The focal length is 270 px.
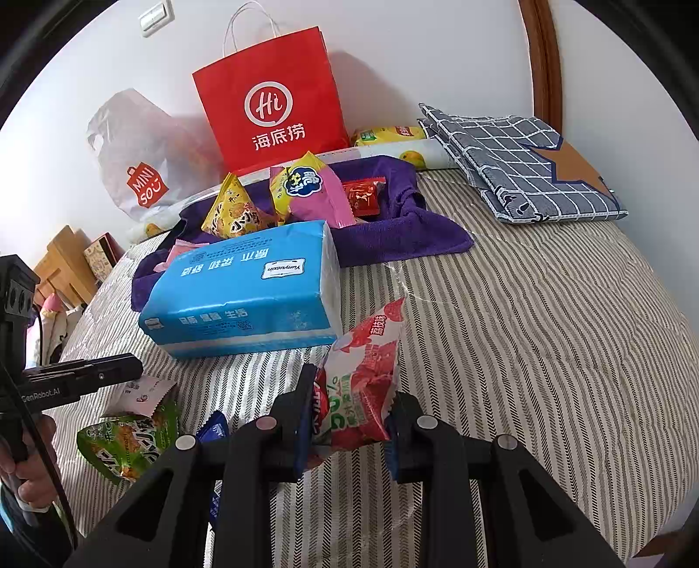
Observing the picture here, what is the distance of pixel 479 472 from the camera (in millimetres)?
61

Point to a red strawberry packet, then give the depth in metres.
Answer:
[366, 376], 0.084 metres

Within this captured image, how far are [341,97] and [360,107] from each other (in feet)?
0.149

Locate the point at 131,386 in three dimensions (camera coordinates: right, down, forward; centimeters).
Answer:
(-17.1, 6.6, 15.8)

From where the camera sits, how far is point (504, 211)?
24.8 centimetres

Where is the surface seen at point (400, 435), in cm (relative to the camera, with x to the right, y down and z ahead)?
(1.7, 4.1, 7.5)

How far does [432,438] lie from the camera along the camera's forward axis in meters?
0.070

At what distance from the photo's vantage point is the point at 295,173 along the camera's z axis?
0.228m

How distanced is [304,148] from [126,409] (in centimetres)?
44.4

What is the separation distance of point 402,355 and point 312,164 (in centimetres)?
19.3

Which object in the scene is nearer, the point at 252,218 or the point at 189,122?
the point at 252,218

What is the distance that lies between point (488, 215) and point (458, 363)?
0.661ft

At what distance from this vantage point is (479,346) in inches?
6.50

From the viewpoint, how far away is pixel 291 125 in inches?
14.59

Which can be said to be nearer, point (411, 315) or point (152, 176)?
point (411, 315)

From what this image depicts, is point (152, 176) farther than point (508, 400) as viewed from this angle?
Yes

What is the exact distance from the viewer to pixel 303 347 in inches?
7.54

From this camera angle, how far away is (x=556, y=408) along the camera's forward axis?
119 mm
